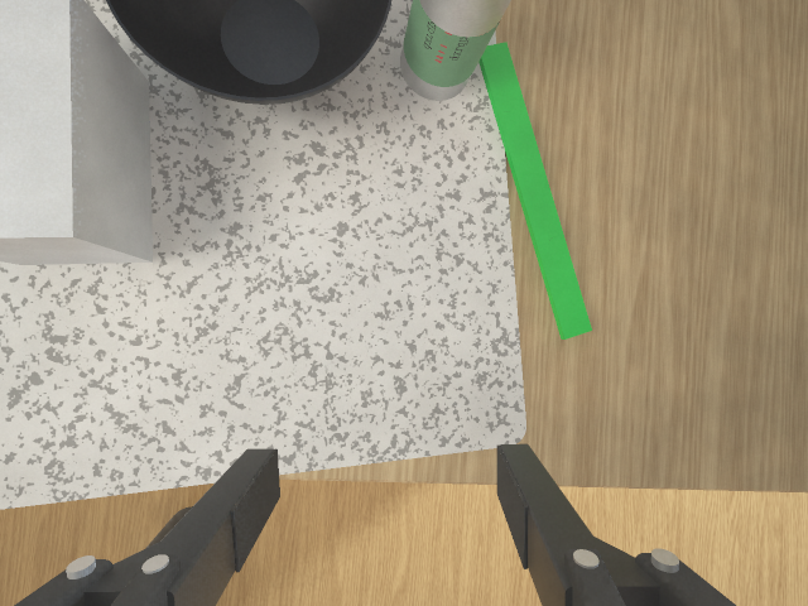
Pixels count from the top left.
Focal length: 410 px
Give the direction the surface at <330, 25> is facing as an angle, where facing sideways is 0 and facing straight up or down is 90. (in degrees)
43 degrees.

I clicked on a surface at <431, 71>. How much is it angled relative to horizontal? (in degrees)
90 degrees.

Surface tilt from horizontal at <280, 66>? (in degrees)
0 degrees.

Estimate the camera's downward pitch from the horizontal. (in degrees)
81 degrees.

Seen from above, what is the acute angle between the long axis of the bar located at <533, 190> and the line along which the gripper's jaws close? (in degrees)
75 degrees.

